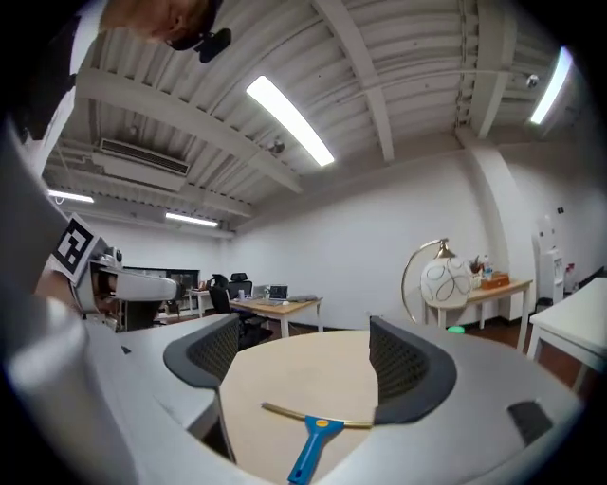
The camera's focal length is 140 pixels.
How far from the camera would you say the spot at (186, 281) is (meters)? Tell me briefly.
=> Looking through the camera, the spot at (186, 281) is about 3.406 m away.
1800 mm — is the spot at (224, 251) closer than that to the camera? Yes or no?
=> no
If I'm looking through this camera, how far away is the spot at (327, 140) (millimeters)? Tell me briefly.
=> The estimated depth of the spot at (327, 140) from the camera is 1919 mm.
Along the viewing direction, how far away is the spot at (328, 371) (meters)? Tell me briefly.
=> Measured from the camera, the spot at (328, 371) is 0.416 m away.
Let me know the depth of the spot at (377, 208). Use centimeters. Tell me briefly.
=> Along the camera's viewing axis, the spot at (377, 208) is 210.6 cm out.
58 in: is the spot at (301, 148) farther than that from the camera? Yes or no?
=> yes
